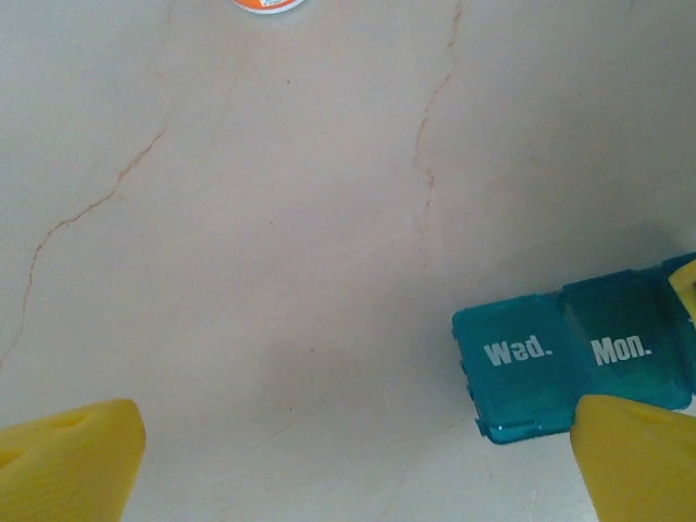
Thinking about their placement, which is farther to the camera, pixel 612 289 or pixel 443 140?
pixel 443 140

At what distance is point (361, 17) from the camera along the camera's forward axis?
0.535 ft

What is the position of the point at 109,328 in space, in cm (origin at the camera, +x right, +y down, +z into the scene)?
(-9.2, 2.6, 16.3)

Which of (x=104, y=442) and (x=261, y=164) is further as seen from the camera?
(x=261, y=164)

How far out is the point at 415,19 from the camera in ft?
0.525

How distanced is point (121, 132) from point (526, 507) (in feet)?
0.664

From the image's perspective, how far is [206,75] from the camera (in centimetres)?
16.9

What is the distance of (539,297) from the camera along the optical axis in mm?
131

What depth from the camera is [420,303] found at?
148mm

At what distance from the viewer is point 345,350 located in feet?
0.492

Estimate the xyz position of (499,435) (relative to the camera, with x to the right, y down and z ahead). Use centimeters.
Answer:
(4.2, 4.9, 11.8)

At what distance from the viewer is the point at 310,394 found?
0.150m

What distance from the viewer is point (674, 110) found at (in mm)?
144

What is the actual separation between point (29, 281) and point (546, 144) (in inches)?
8.04

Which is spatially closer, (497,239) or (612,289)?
(612,289)

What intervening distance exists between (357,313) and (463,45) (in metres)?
0.106

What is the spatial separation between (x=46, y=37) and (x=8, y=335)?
126 mm

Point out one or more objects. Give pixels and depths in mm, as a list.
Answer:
- containers (571, 352): 121 mm
